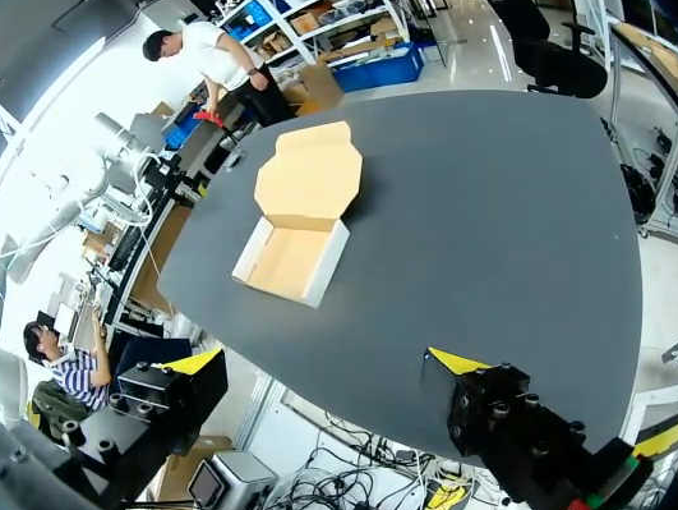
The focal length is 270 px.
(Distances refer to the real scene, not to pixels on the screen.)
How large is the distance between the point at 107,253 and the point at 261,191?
214.1cm

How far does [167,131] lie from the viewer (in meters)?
1.921

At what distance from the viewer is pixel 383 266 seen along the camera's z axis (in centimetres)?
39.2

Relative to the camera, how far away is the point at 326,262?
416 millimetres

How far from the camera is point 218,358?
102 millimetres

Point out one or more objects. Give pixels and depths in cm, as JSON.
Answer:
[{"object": "box", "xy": [296, 223], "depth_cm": 50.5}]

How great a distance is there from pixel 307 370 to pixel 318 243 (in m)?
0.218

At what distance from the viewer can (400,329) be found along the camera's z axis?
1.096 ft

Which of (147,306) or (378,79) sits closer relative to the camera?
(147,306)

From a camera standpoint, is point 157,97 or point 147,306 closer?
point 147,306

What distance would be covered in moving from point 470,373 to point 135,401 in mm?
113

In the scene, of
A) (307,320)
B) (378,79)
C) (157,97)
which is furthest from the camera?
(157,97)

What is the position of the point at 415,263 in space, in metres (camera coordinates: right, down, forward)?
(0.108, 0.012, 0.368)

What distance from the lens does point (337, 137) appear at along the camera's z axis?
0.446 metres

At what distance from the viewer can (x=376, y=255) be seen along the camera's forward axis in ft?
1.338

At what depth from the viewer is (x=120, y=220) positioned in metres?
1.330

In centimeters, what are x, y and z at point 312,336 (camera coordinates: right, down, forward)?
(-4.0, 12.3, 39.0)

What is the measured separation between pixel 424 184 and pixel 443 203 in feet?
0.184
